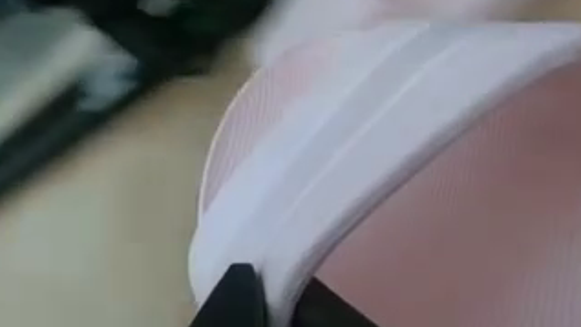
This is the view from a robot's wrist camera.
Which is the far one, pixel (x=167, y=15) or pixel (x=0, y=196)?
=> Pixel (x=0, y=196) is farther.
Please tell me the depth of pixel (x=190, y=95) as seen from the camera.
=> 42.7 cm.
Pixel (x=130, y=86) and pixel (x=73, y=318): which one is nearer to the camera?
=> I'd say pixel (x=73, y=318).
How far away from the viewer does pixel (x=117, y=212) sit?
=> The depth is 41.9 cm.
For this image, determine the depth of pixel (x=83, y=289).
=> Roughly 40.2 cm from the viewpoint.
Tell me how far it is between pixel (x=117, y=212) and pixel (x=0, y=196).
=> Around 22.3 cm.
